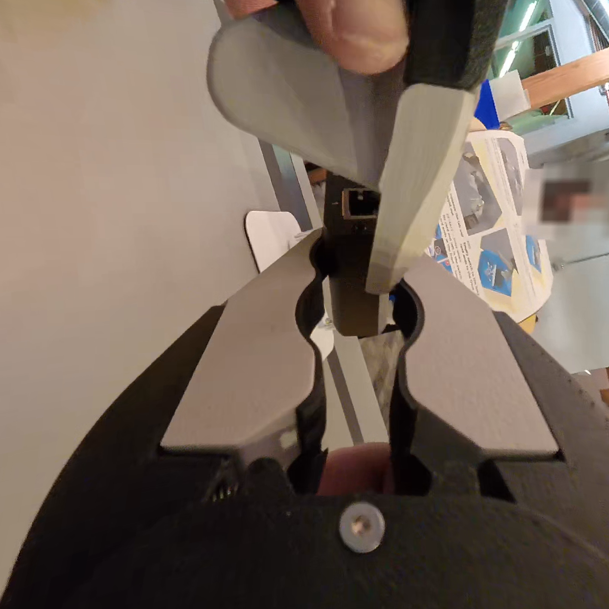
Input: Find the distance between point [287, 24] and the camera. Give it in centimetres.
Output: Depth: 7.4cm.
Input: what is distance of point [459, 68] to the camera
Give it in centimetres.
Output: It's 6.2cm away.
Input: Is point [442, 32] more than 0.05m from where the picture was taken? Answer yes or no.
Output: Yes
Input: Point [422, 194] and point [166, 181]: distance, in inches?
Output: Somewhere around 12.5in.
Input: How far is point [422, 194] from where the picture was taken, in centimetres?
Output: Point [422, 194] sits about 7.8cm away.
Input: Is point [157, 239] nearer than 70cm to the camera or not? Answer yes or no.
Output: Yes
